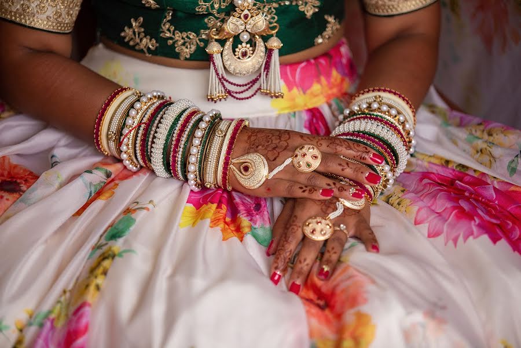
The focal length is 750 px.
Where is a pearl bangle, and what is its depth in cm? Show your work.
Location: (132, 128)
Edge pixels: (124, 164), (147, 93)
Span in pixels = √((147 - 124)² + (164 - 93)²) = 75 px
Actual span ≈ 7.3 cm
Depth = focal length · actual span / span in pixels = 750 · 7.3 / 75 = 73.0 cm
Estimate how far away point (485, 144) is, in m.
0.814
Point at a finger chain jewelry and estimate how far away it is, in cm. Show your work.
Location: (261, 169)
Edge pixels: (234, 174), (321, 155)
Span in pixels = √((321 - 234)² + (174 - 155)²) = 89 px
Actual span ≈ 8.3 cm
Depth = focal length · actual span / span in pixels = 750 · 8.3 / 89 = 69.9 cm
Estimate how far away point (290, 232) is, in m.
0.679
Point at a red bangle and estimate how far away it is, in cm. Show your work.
Location: (230, 151)
Edge pixels: (222, 187), (239, 119)
Span in pixels = √((239 - 222)² + (187 - 119)²) = 70 px
Actual span ≈ 6.7 cm
Depth = focal length · actual span / span in pixels = 750 · 6.7 / 70 = 71.8 cm
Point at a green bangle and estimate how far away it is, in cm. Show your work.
Location: (168, 141)
Edge pixels: (164, 169), (182, 110)
Span in pixels = √((182 - 164)² + (169 - 110)²) = 62 px
Actual span ≈ 5.9 cm
Depth = focal length · actual span / span in pixels = 750 · 5.9 / 62 = 71.4 cm
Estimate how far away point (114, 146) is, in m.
0.746
